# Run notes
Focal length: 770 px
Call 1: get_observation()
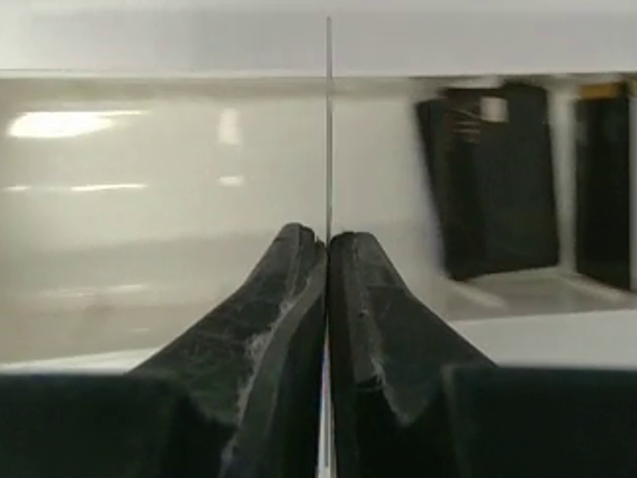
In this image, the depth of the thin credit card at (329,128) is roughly 35.9cm.
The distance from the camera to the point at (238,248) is 36.0cm.
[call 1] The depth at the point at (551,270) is 37.7cm.
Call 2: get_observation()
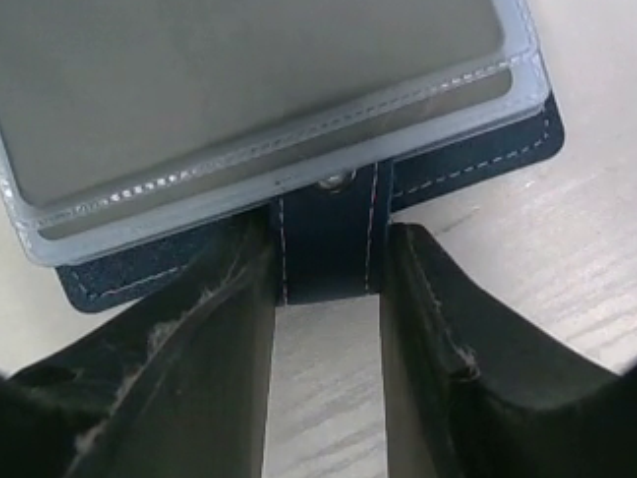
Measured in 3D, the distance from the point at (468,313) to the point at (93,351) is 4.4cm.
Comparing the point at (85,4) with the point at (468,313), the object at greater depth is the point at (85,4).
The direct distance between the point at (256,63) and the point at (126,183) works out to 3.1cm.
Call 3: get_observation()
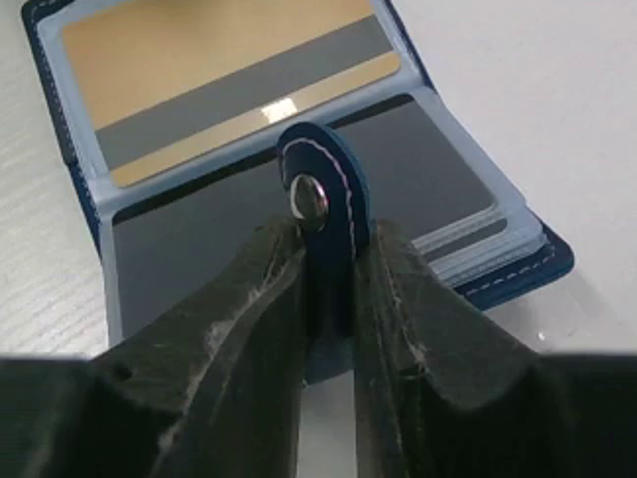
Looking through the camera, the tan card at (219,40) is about 22.2cm away.
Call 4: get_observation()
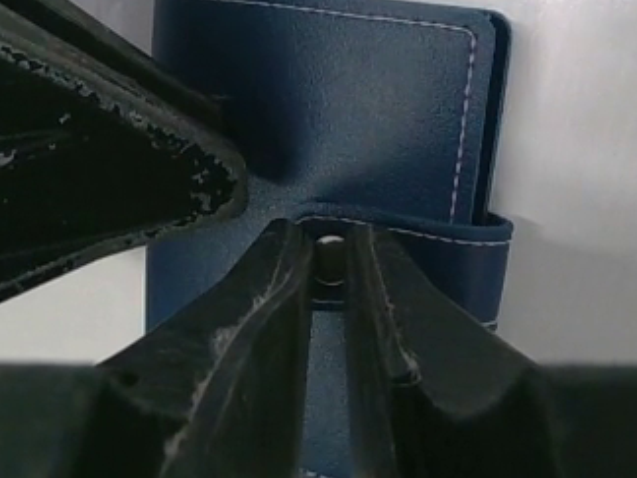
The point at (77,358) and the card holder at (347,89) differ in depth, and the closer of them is the card holder at (347,89).
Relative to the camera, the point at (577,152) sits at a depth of 15.6cm.
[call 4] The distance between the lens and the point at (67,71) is 11.7cm.
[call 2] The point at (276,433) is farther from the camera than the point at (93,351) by 9.3cm.
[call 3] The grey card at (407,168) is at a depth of 17.9cm.
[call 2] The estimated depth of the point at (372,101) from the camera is 13.3cm.
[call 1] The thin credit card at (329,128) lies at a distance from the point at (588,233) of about 13.1cm.
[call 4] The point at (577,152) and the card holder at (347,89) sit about 4.9cm from each other.
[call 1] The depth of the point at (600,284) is 35.5cm.
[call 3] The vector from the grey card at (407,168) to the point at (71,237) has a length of 9.6cm.
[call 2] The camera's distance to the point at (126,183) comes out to 13.6cm.
